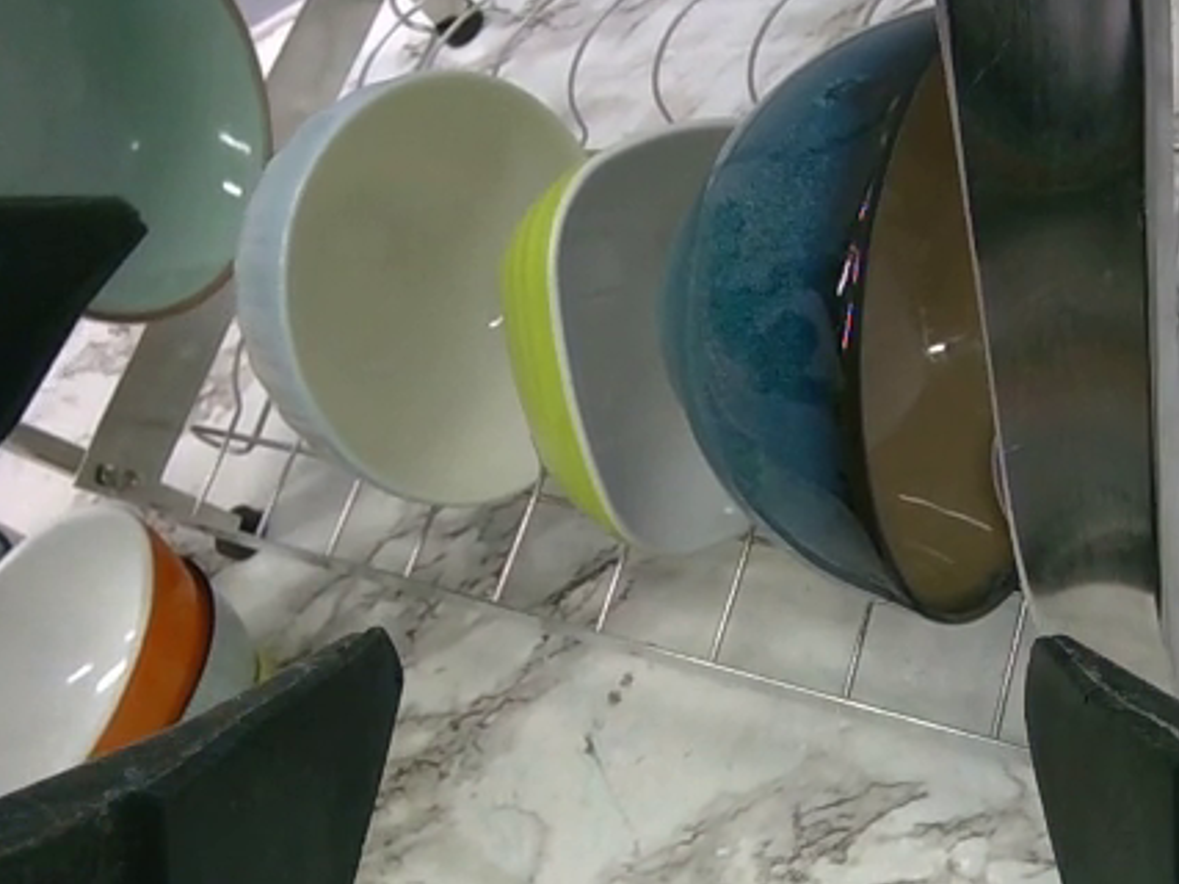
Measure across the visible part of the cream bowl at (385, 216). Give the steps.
Physical span ≈ 10.9 cm
Edges: (371, 482), (428, 75)
Apparent span = sqrt((428 - 371)^2 + (482 - 75)^2) = 411 px
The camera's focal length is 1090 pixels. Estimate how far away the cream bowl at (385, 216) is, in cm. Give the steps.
Depth = focal length * physical span / apparent span = 1090 * 10.9 / 411 = 28.9 cm
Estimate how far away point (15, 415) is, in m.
0.269
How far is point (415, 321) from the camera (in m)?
0.300
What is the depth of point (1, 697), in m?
0.373
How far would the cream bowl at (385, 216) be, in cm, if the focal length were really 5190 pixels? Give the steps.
Depth = focal length * physical span / apparent span = 5190 * 10.9 / 411 = 137.6 cm
